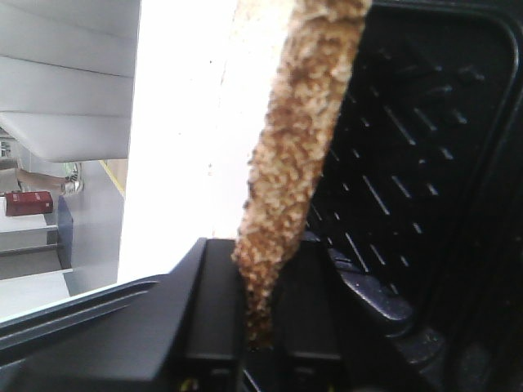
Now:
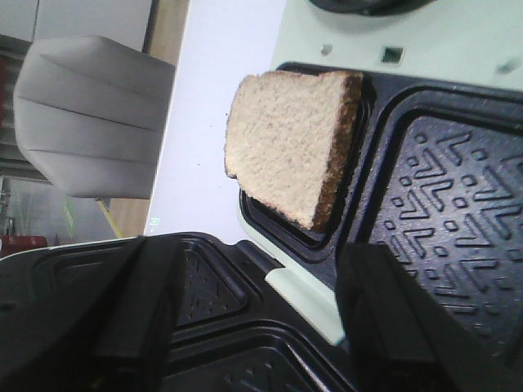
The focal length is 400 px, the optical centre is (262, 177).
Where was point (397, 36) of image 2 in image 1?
out of view
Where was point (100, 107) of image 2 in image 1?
[69, 55]
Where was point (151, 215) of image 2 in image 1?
[131, 194]
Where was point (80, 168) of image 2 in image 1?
[56, 129]
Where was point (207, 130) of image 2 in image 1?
[187, 82]
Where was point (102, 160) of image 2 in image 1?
[81, 118]
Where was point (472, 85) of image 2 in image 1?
out of view
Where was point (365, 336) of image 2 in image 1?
on the gripper
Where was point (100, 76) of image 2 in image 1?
[64, 16]
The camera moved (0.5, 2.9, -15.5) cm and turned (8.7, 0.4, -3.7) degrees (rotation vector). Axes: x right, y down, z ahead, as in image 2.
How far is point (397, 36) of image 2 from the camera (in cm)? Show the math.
Match in image 1: out of view, so can't triangulate
Depth by eye ~ 24.6 cm
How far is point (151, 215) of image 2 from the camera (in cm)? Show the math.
Match in image 1: (131, 194)
Lens distortion: small
With the camera's turn undone = (131, 194) rotated by (-8.7, -0.4, 3.7) degrees = (123, 247)
Shift in y = 247 - 215 = 32 px
Pixels from centre = 247 - 177 = 70 px
Depth = (focal length * move down - pixels from centre * move ahead) / shift = (400 * 2.9 - 70 * (-15.5)) / 32 = (1160 - (-1085)) / 32 = 2245 / 32 = 70.2 cm
